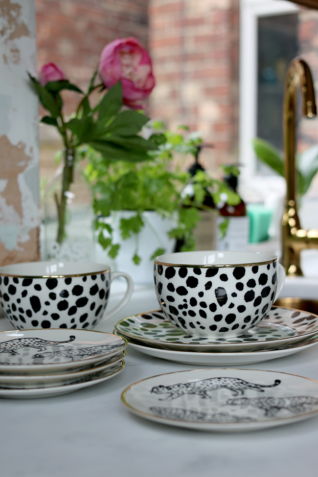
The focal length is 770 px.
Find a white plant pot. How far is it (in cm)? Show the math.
Location: (141, 241)
Opposite edges: (112, 270), (169, 218)
Size in the image = √((169 - 112)² + (270 - 218)²) = 77 px
Real size ≈ 11.1 cm
Depth = focal length × real size / size in the image = 770 × 11.1 / 77 = 111.0 cm
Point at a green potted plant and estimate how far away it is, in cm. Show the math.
Location: (150, 200)
Opposite edges: (107, 253), (200, 134)
Size in the image = √((200 - 107)² + (253 - 134)²) = 151 px
Real size ≈ 21.8 cm
Depth = focal length × real size / size in the image = 770 × 21.8 / 151 = 111.2 cm
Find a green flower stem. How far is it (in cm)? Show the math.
Location: (65, 190)
Opposite edges: (58, 243), (70, 147)
Size in the image = √((70 - 58)² + (243 - 147)²) = 97 px
Real size ≈ 13.3 cm
Depth = focal length × real size / size in the image = 770 × 13.3 / 97 = 105.6 cm
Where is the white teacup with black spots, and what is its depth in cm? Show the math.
Location: (217, 289)
Opposite edges: (155, 291), (282, 287)
Size in the image = √((282 - 155)² + (291 - 287)²) = 127 px
Real size ≈ 12.4 cm
Depth = focal length × real size / size in the image = 770 × 12.4 / 127 = 75.2 cm
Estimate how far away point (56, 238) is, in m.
1.04
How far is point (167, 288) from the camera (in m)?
0.77
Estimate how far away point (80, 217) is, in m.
1.07
